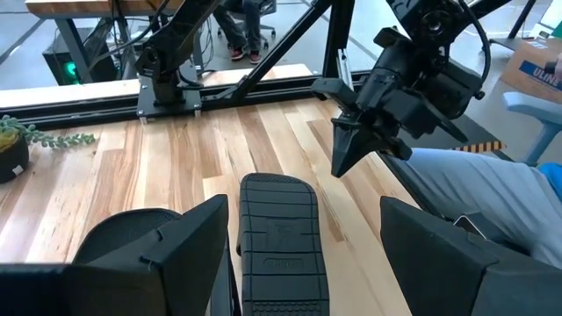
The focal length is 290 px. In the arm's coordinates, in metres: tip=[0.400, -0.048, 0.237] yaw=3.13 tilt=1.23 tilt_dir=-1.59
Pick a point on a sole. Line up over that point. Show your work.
Sole: at (279, 247)
Where the gripper would land: below the picture
Gap right in the picture ~ -0.010 m
Gap up in the picture ~ 0.125 m
Picture right, in the arm's axes = (cos(yaw), sin(yaw)) = (cos(3.13), sin(3.13)) = (-1.000, 0.012)
Picture up, in the arm's axes = (-sin(yaw), cos(yaw)) = (-0.012, -1.000)
Move = gap right * picture right + gap up * picture up = -0.010 * (-1.000, 0.012) + 0.125 * (-0.012, -1.000) = (0.009, -0.125) m
New position = tip + move = (0.400, -0.048) + (0.009, -0.125) = (0.409, -0.173) m
Distance to move = sqrt(0.009**2 + (-0.125)**2) = 0.125 m
Already lined up (within 0.02 m)? 0.125 >= 0.02, so no
